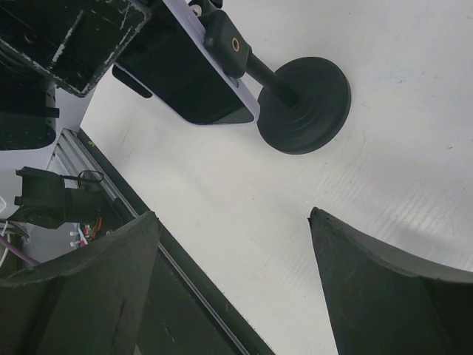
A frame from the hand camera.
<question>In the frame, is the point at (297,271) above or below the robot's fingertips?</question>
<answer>below</answer>
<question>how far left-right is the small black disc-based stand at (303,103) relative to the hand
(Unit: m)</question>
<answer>right 0.074m</answer>
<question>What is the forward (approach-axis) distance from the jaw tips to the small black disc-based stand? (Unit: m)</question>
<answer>approximately 0.187m</answer>
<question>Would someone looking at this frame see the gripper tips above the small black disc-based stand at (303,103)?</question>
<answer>no</answer>
